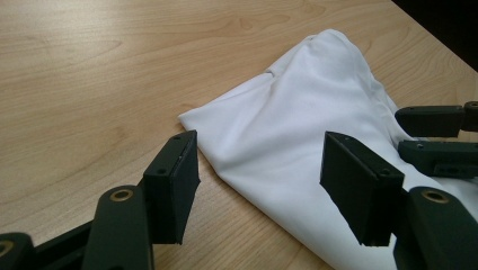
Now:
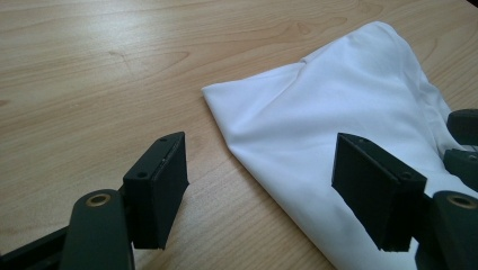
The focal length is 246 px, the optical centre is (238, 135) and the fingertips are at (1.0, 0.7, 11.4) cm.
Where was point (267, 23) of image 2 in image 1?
[209, 16]
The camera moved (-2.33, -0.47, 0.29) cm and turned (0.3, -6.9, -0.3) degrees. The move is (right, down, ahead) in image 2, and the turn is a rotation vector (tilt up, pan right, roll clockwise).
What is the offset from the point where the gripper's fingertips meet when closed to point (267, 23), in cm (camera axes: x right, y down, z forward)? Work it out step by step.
In image 1: (209, 16)
Lens distortion: small
With the camera's turn undone = (209, 16) rotated by (-0.3, 6.9, 0.3) degrees = (239, 18)
Disparity in x = 239 - 267 = -28 px
Pixels from centre = 239 - 238 = 1 px
Depth = (focal length * move right - pixels from centre * move ahead) / disparity = (246 * (-2.33) - 1 * 0.29) / (-28) = (-573.18 - 0.29) / (-28) = -573.47 / (-28) = 20.5 cm
Right of the camera = (x - centre x) * depth / focal length = (267 - 238) * 20.5 / 246 = 2.4 cm
Down from the camera = (y - centre y) * depth / focal length = (23 - 135) * 20.5 / 246 = -9.3 cm
Offset = (right, down, depth) - fingertips = (2.4, -9.3, 20.5) - (1.0, 0.7, 11.4) = (1.4, -10.0, 9.1) cm
If I closed now, would that point be between the fingertips? no
